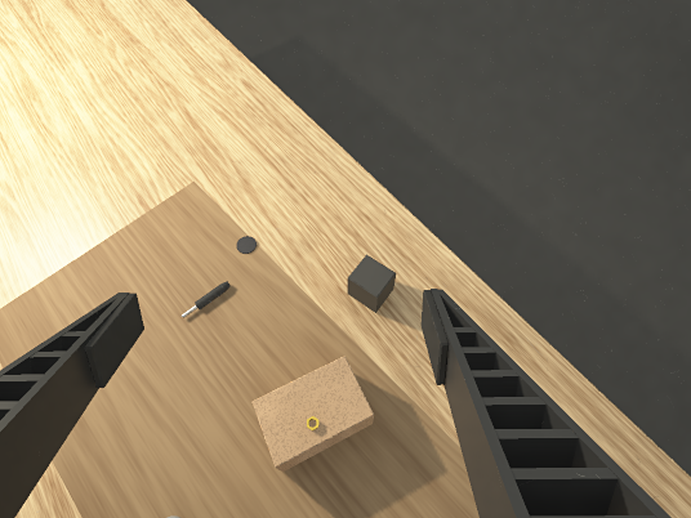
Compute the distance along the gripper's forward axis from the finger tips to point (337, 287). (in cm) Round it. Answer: Close to 30 centimeters.
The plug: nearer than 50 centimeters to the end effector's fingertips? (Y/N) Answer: Y
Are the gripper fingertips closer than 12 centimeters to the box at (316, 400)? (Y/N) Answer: N
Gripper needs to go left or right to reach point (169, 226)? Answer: The answer is left.
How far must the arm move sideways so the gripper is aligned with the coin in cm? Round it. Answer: Best guess: 9 centimeters to the left.
